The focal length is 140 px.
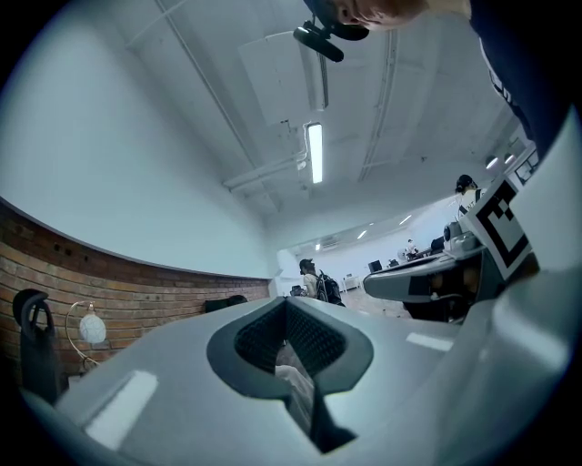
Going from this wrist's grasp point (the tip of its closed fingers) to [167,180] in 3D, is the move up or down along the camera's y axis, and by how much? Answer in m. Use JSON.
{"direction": "up", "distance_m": 0.498}

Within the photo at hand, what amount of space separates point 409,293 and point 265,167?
6.789 feet

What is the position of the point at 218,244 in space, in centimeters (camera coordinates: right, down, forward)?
(-80.6, 15.1, 152.9)

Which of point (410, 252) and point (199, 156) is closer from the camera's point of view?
point (199, 156)

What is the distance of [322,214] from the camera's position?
342.2 centimetres

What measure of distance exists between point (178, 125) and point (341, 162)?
302.4 cm

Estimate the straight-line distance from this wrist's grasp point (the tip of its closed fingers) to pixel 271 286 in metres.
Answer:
3.23

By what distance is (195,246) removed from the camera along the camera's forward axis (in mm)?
1160

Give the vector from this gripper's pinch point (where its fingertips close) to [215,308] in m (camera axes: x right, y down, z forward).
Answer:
(-0.708, 0.706, 1.062)

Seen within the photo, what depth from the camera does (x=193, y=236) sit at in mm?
1154

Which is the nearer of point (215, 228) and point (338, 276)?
point (215, 228)

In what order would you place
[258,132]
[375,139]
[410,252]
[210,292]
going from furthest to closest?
[410,252] → [375,139] → [258,132] → [210,292]

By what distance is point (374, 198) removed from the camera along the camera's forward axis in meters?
3.22

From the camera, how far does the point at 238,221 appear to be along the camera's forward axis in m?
2.21

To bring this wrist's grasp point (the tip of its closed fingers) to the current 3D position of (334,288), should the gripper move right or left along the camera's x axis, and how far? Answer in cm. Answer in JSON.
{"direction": "right", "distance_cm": 72.8}

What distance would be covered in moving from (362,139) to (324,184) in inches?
56.10

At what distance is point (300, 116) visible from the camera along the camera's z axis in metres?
1.27

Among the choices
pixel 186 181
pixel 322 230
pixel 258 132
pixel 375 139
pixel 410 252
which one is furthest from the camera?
pixel 410 252

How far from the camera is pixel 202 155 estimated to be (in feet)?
4.91

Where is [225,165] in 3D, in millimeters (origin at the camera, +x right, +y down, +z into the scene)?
(-996, -1093, 2022)

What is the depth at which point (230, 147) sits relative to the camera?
1.77m

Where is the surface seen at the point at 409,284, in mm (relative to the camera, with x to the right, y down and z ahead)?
(95, 41, 82)

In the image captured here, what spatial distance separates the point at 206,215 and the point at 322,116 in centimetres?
223.1

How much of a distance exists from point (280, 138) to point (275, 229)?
7.095 ft

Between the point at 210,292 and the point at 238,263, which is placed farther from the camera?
the point at 238,263

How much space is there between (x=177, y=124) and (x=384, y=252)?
683.5 cm

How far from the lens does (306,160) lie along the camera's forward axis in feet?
6.62
